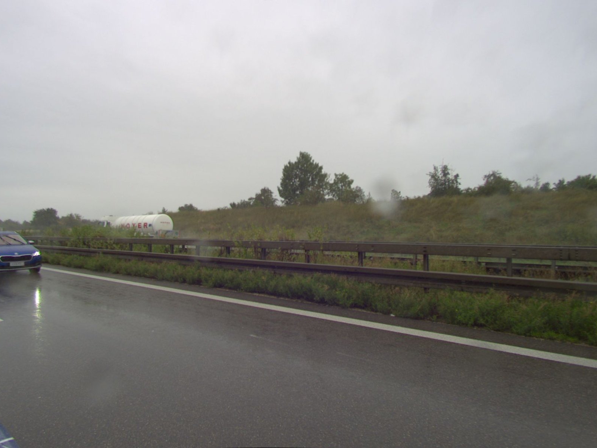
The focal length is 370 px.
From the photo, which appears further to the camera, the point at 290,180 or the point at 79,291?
the point at 290,180

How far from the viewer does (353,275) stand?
7.43 metres

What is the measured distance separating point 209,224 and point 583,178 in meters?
41.9

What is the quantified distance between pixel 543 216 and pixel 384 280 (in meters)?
27.7

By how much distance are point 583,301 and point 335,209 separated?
128ft

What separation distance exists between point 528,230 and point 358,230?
45.5 feet

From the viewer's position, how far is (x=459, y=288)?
6284 mm

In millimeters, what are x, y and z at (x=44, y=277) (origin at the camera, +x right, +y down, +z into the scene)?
(-8404, 1719, 11716)

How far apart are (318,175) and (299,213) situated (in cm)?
1953

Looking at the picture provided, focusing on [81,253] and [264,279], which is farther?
[81,253]

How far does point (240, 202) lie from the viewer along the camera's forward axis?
56777 millimetres

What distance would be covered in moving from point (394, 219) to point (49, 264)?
94.9 ft

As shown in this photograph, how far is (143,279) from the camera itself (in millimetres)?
11166

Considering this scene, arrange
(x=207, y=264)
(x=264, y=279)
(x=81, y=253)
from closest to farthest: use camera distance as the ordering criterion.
1. (x=264, y=279)
2. (x=207, y=264)
3. (x=81, y=253)

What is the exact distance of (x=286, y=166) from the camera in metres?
66.3

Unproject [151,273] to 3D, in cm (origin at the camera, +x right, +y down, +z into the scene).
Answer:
(-459, 152, 1132)

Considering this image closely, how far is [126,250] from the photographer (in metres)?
13.3

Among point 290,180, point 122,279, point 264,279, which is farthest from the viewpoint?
point 290,180

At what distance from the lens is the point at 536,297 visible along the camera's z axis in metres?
5.73

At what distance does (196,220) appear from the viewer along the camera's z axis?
57.7 meters

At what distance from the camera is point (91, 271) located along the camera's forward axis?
43.5ft

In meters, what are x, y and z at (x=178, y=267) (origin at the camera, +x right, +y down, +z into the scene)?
(-3.46, 1.22, 10.50)

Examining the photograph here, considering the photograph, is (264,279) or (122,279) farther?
(122,279)
